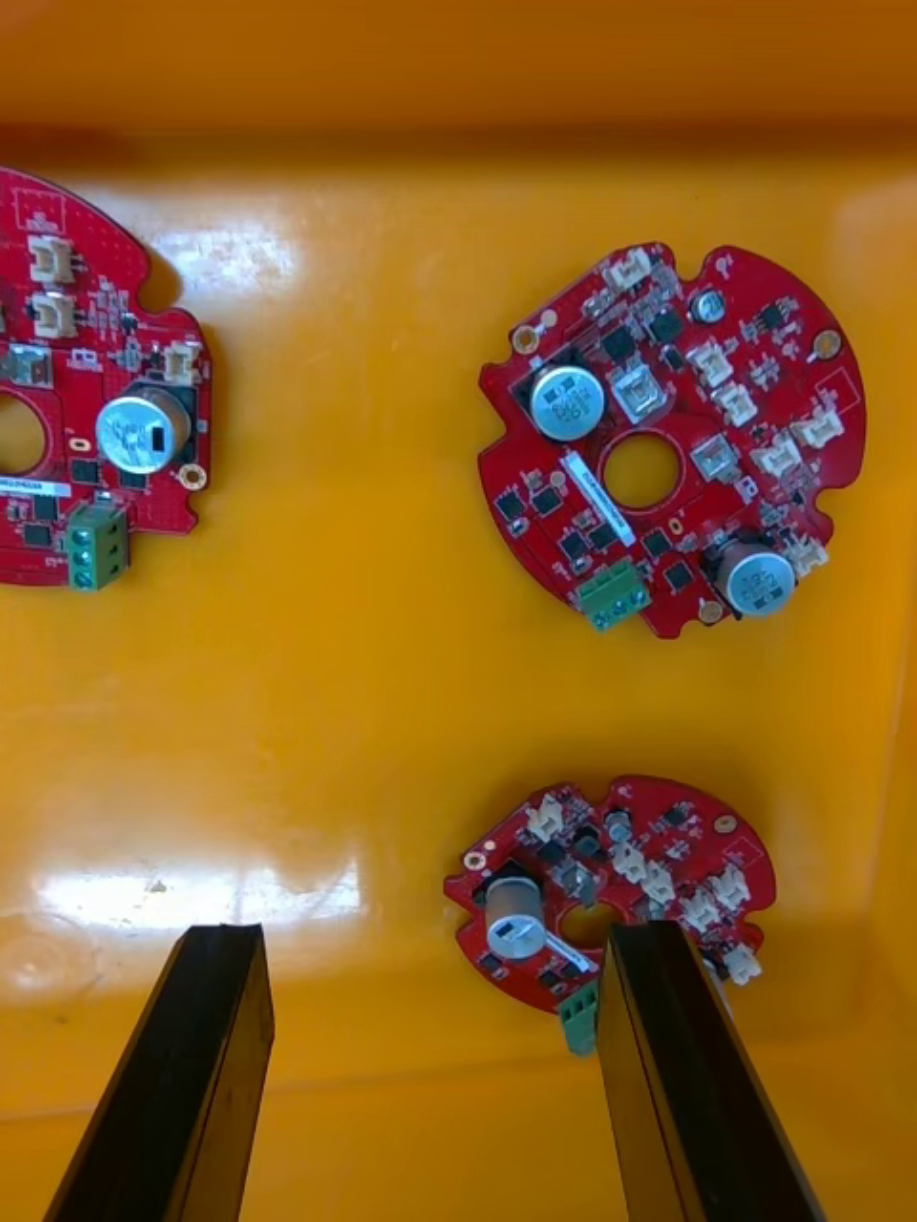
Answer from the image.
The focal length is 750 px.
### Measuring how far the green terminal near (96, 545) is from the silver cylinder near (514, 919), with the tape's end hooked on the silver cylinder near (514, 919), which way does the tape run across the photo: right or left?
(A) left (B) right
A

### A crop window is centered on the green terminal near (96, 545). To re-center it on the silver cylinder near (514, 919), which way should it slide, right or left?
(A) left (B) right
B

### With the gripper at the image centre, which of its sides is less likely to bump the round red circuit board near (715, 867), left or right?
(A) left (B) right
A

